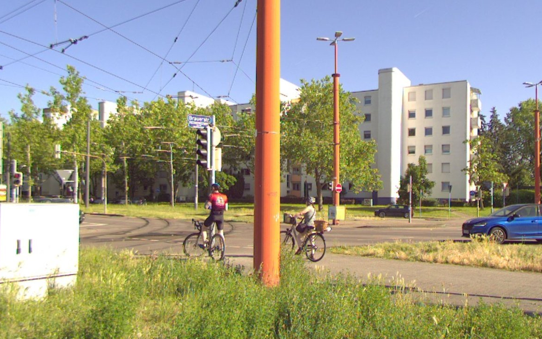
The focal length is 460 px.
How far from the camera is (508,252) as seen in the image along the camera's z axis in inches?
431

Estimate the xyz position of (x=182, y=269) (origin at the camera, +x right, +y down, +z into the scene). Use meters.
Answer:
(-1.48, 1.62, 7.75)

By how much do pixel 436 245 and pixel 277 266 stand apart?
6114mm

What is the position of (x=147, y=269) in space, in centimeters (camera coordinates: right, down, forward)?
(-221, 173, 827)

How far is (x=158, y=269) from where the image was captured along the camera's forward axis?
25.6ft

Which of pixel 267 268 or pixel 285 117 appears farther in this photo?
pixel 285 117

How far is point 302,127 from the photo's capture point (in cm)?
5237

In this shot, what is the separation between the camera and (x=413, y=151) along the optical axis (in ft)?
236

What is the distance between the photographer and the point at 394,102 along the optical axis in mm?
70665

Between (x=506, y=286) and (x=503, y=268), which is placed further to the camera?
(x=503, y=268)

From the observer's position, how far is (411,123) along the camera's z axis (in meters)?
72.6

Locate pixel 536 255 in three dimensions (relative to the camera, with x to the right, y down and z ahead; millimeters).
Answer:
(6278, 1935, 10459)

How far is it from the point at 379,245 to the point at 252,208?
6.88 meters

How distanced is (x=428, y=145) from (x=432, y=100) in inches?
267

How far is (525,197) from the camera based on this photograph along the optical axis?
65.4 m

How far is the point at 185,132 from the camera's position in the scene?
61822mm

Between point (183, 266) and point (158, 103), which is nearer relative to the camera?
point (183, 266)

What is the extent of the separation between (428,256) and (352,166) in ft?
138

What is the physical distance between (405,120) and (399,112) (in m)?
1.49

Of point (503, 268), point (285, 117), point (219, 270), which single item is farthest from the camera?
point (285, 117)

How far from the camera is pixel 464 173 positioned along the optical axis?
69.3 meters

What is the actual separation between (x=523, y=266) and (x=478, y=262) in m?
0.96

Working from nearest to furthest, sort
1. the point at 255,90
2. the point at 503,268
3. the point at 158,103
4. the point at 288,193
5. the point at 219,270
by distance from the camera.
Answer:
1. the point at 255,90
2. the point at 219,270
3. the point at 503,268
4. the point at 158,103
5. the point at 288,193
